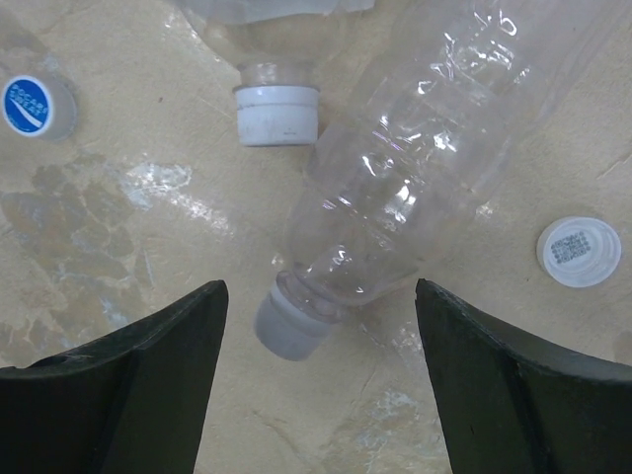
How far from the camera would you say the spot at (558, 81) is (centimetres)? Around 16.4 centimetres
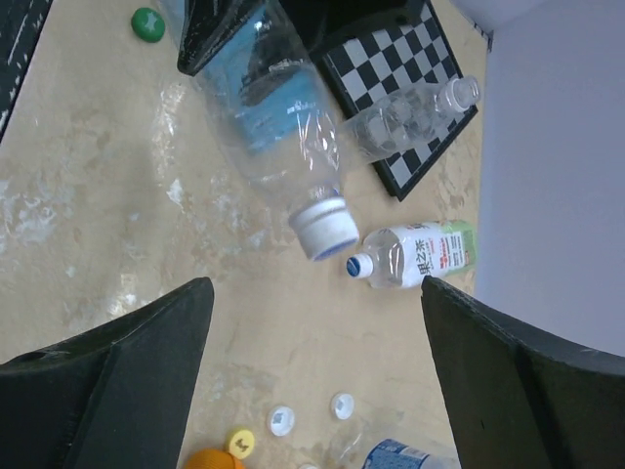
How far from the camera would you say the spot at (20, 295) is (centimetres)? Around 30.0 centimetres
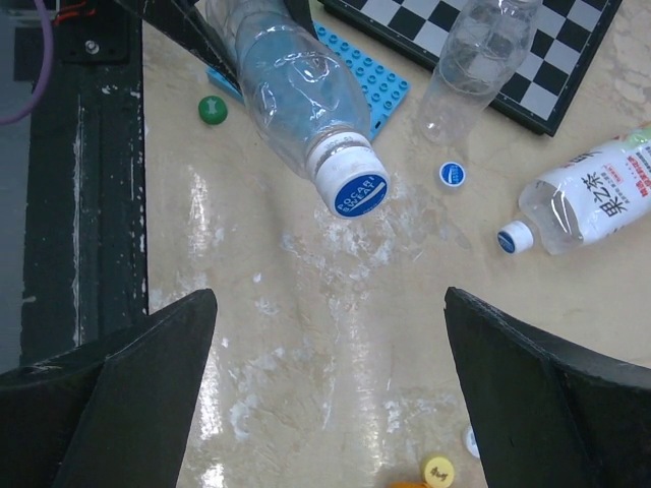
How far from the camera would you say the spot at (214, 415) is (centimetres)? Around 37.4 centimetres
